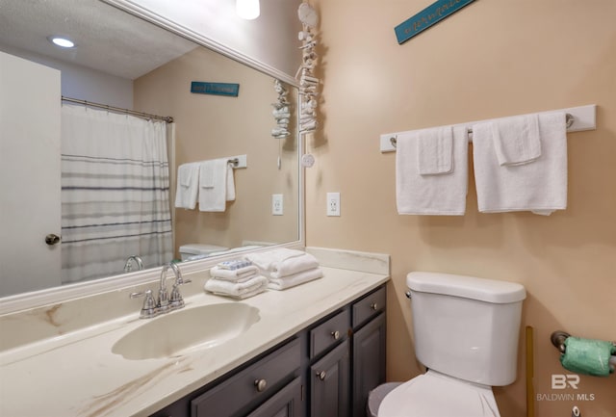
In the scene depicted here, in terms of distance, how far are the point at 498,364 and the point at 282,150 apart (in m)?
1.47

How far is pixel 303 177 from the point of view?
184cm

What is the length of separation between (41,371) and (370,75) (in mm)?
1695

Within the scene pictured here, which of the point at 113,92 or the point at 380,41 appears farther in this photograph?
the point at 380,41

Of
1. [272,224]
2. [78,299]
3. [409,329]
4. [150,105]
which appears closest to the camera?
[78,299]

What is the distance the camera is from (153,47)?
1169 mm

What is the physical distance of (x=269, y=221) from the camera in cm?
171

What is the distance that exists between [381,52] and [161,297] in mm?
1531

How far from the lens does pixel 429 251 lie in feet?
4.53

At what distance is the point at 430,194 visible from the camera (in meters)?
1.26

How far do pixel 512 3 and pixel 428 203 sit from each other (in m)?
0.87

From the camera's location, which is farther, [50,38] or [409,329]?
[409,329]

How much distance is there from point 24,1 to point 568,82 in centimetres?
184

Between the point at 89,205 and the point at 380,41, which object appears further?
the point at 380,41

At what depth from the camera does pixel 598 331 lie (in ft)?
3.43

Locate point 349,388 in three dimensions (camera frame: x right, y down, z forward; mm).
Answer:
(177, 761, 1220)

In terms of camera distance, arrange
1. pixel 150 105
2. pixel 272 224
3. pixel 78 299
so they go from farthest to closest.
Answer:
pixel 272 224 > pixel 150 105 > pixel 78 299

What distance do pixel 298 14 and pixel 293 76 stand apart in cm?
32

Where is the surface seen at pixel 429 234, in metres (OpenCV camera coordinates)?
(0.58, 0.12, 1.38)

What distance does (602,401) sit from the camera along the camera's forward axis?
1.05 meters

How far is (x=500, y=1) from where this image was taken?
120 cm

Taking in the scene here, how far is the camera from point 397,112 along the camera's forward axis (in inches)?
57.4

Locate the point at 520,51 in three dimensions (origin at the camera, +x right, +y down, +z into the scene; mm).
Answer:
(854, -631, 1161)
